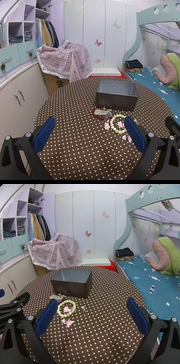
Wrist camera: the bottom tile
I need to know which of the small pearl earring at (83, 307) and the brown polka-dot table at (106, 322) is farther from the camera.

small pearl earring

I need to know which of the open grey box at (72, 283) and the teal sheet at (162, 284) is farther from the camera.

teal sheet

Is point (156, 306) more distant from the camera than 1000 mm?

no

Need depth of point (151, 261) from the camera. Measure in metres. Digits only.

1.179

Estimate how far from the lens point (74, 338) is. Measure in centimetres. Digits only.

16.7

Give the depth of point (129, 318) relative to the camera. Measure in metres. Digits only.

0.208

